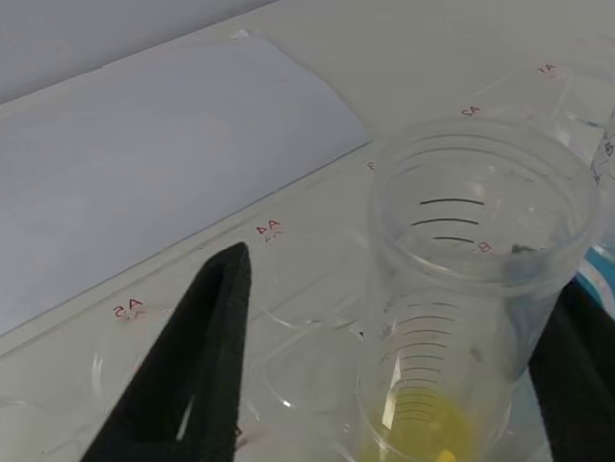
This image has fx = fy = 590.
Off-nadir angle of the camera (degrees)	40
